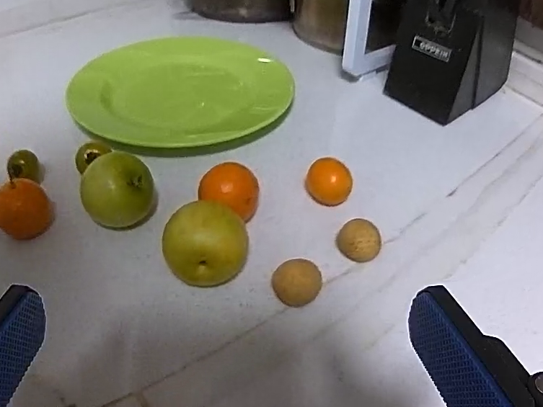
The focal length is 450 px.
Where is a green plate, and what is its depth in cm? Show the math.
Location: (166, 91)
Edge pixels: (66, 92), (293, 92)
Apparent size = 293 - 66 = 227 px
Real size ≈ 21.8 cm
Distance = focal length · real size / apparent size = 450 · 21.8 / 227 = 43.2 cm
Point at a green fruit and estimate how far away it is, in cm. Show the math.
Location: (118, 191)
Edge pixels: (118, 151), (118, 228)
Apparent size = 228 - 151 = 77 px
Real size ≈ 5.0 cm
Distance = focal length · real size / apparent size = 450 · 5.0 / 77 = 29.2 cm
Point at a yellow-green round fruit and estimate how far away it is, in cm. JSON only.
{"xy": [358, 240], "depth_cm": 26.2}
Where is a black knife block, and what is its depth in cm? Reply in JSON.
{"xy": [451, 55], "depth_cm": 37.4}
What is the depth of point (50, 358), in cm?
21.2
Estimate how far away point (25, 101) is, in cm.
43.5
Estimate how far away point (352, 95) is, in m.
0.449
